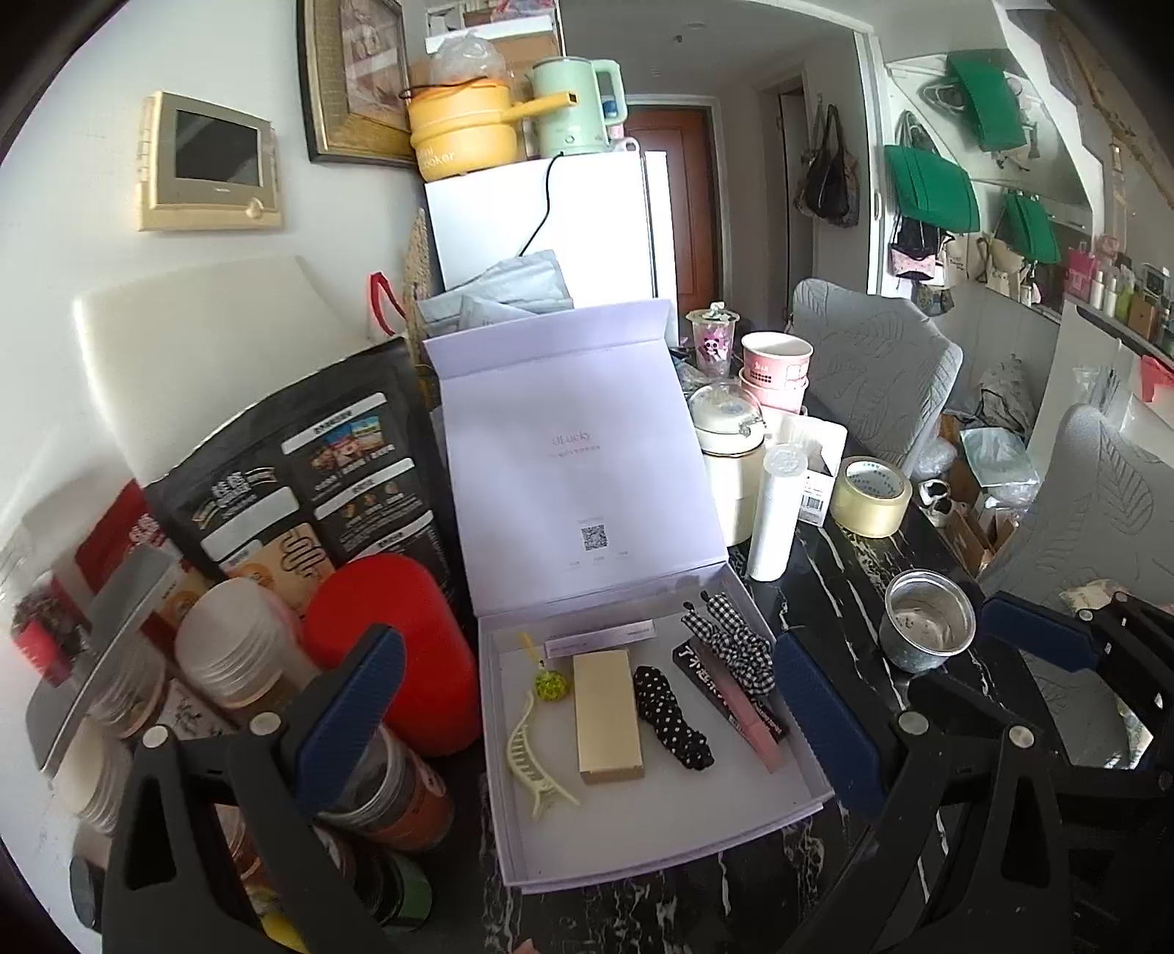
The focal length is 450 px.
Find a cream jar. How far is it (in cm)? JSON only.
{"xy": [727, 456], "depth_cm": 40.1}
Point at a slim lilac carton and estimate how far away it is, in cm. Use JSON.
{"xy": [599, 637], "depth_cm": 34.3}
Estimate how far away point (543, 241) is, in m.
0.816
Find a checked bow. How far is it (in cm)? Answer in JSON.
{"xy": [734, 643], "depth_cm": 32.2}
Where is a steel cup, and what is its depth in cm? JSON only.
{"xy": [929, 628], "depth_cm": 33.2}
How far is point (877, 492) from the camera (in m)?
0.483
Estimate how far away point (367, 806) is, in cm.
18.9
